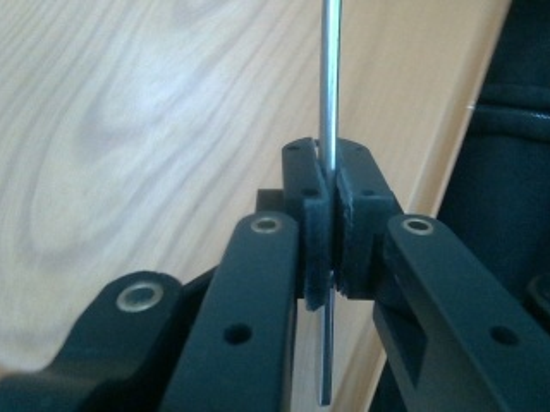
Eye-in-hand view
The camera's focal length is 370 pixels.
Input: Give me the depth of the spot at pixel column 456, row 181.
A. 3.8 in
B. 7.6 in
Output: B
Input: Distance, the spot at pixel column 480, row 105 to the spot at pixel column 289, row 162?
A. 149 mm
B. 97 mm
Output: A
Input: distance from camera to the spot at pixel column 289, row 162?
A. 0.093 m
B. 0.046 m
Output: A
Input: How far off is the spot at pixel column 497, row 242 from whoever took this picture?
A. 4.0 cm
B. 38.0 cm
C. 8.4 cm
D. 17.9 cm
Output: D
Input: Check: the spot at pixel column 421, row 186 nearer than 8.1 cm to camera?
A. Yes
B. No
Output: B
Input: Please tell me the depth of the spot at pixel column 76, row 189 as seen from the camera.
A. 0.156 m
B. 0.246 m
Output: A
